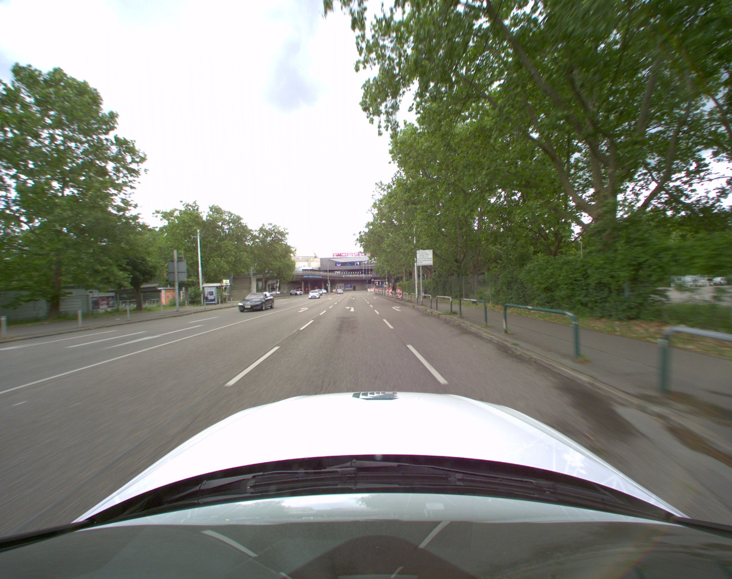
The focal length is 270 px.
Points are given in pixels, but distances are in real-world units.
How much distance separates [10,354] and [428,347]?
1139cm

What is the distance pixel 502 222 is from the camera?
17.3 metres

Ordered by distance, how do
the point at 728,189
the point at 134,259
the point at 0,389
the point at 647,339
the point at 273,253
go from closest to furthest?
the point at 0,389 → the point at 647,339 → the point at 728,189 → the point at 134,259 → the point at 273,253

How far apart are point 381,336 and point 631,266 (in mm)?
7431

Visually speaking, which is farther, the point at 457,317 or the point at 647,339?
the point at 457,317

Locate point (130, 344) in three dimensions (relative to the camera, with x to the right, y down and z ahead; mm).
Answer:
(-7095, 1651, 8078)

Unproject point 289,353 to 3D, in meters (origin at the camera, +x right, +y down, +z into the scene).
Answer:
(-1.92, 1.51, 6.40)

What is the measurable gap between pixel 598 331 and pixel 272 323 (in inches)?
452

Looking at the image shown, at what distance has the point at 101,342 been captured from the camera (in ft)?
29.3

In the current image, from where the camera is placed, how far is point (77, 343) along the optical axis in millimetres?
9028

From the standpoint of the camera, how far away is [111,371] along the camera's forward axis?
5304mm

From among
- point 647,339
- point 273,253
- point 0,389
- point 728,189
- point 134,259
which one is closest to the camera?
point 0,389

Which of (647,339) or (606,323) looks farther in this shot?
(606,323)

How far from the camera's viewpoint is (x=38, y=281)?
1581 cm

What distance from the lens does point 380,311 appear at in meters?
17.9

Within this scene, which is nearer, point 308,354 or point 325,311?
point 308,354

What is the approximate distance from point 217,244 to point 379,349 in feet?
193

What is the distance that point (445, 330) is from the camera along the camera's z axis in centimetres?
963

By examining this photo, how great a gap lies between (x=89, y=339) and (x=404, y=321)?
11.8 m

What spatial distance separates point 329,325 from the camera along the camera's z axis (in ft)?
36.8

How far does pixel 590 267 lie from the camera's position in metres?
9.30

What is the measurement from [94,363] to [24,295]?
1596cm

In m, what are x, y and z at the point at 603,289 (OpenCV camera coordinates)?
(7.71, 0.04, 9.10)
